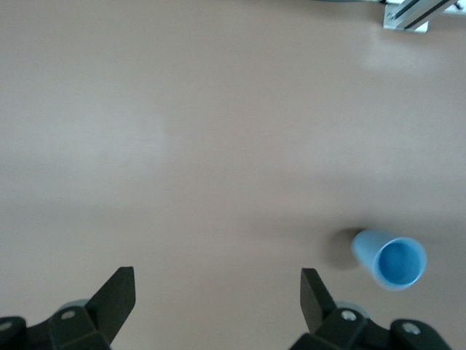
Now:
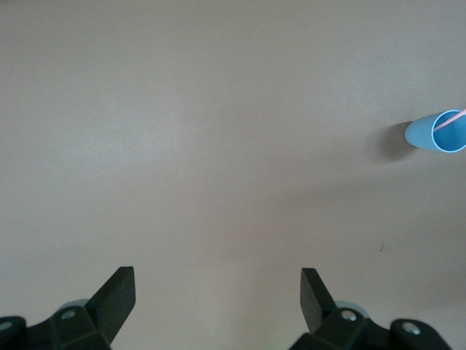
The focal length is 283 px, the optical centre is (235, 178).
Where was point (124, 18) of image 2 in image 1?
[60, 23]
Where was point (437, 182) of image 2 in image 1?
[378, 306]
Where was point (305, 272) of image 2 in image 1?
on the gripper
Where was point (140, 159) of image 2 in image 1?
[36, 191]
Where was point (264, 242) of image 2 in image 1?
[161, 327]
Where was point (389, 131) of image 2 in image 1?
[338, 235]
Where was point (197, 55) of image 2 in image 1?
[136, 90]
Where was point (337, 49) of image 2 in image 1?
[300, 126]
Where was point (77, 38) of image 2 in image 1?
out of view
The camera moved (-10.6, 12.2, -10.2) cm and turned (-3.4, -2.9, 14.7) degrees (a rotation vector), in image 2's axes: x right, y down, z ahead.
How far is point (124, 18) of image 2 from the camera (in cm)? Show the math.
In image 1: (60, 23)
Lens distortion: small
Corrected for the turn = (60, 23) rotated by (3.4, 2.9, -14.7) degrees = (39, 55)
Shift in x = 39 - 124 = -85 px
Pixels from centre = 39 - 235 = -196 px
Depth = (focal length * move right - pixels from centre * move ahead) / shift = (283 * (-10.6) - (-196) * (-10.2)) / (-85) = (-2999.8 - 1999.2) / (-85) = -4999 / (-85) = 58.8 cm
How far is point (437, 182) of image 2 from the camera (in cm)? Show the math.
In image 1: (378, 306)
Lens distortion: small
Corrected for the turn = (378, 306) rotated by (3.4, 2.9, -14.7) degrees = (419, 248)
Shift in y = 248 - 182 = 66 px
Pixels from centre = 248 - 178 = 70 px
Depth = (focal length * move down - pixels from centre * move ahead) / shift = (283 * 12.2 - 70 * (-10.2)) / 66 = (3452.6 - (-714)) / 66 = 4166.6 / 66 = 63.1 cm
